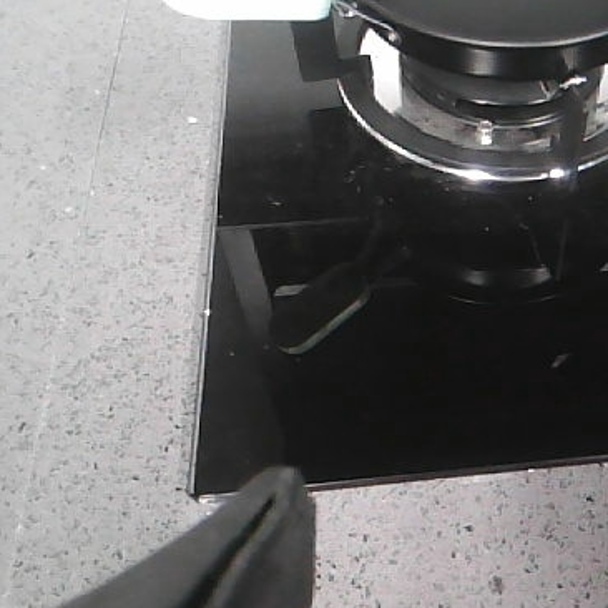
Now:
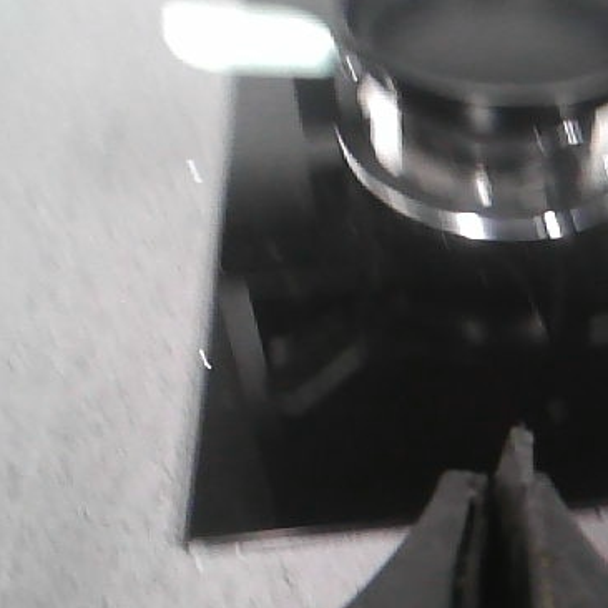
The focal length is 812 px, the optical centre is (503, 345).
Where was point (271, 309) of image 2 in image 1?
[273, 259]
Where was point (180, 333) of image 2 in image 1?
[182, 283]
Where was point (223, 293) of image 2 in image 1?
[226, 241]
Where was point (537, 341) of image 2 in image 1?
[540, 283]
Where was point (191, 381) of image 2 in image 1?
[194, 329]
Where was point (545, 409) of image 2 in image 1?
[547, 359]
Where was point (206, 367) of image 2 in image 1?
[208, 314]
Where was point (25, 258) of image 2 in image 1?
[26, 208]
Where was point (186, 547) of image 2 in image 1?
[195, 494]
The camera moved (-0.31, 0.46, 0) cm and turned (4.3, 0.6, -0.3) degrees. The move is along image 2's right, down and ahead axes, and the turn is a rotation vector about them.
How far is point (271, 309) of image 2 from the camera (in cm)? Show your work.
In image 1: (273, 259)
Lens distortion: small
Without the rotation = (273, 259) rotated by (-4.3, -0.6, 0.3) degrees = (265, 319)
Parallax in y = 319 - 309 = 10 px
Pixels from centre = 319 - 345 = -26 px
Depth = (focal length × move down - pixels from centre × move ahead) / parallax = (812 × 0.46 - (-26) × 0) / 10 = (373.52 - 0) / 10 = 373.52 / 10 = 37.4 cm
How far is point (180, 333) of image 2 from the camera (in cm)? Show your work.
In image 1: (182, 283)
Lens distortion: small
Without the rotation = (182, 283) rotated by (-4.3, -0.6, 0.3) degrees = (173, 342)
Parallax in y = 342 - 333 = 9 px, too small to triangulate
Estimated depth ≈ 36.3 cm
